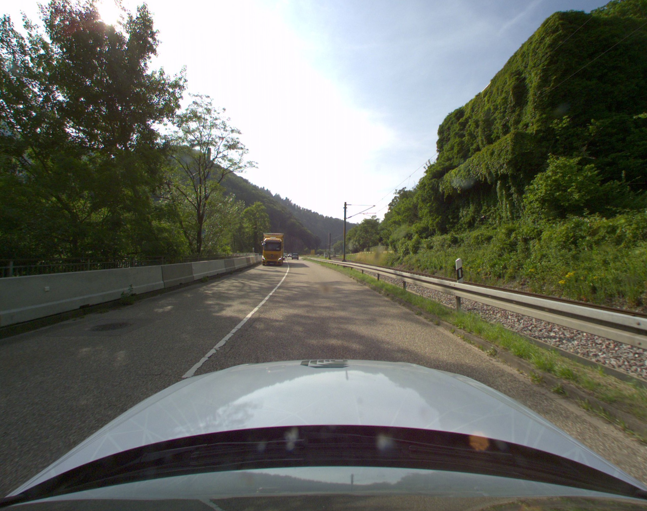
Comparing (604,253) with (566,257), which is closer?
(604,253)

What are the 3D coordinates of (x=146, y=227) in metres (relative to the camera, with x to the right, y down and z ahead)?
(-8.16, -1.27, 13.16)

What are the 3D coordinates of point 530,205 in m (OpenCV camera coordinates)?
(11.41, -2.73, 15.97)

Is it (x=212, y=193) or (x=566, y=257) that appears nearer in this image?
(x=566, y=257)

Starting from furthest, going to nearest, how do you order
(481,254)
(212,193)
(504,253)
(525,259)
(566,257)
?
(212,193)
(481,254)
(504,253)
(525,259)
(566,257)

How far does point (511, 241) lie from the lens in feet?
49.8

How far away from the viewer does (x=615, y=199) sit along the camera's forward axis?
13945 mm

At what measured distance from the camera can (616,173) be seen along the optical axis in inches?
628

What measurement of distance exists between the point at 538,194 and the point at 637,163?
5861 millimetres

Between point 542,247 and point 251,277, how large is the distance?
15.7 m

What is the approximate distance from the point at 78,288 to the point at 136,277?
7.94 ft

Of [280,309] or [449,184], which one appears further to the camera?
[449,184]

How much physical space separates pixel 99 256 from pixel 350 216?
92.0 ft

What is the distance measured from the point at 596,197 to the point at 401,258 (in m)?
18.8

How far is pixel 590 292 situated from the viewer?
897 centimetres

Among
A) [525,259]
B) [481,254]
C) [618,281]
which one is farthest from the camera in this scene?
[481,254]

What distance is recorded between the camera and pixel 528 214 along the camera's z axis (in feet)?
64.1

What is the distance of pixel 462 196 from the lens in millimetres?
29371

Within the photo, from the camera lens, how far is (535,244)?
1361cm

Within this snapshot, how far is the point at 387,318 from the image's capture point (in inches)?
264

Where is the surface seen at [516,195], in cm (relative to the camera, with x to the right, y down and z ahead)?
(1350, -415, 2020)

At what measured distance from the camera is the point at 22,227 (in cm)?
806

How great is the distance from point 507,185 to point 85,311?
24760mm
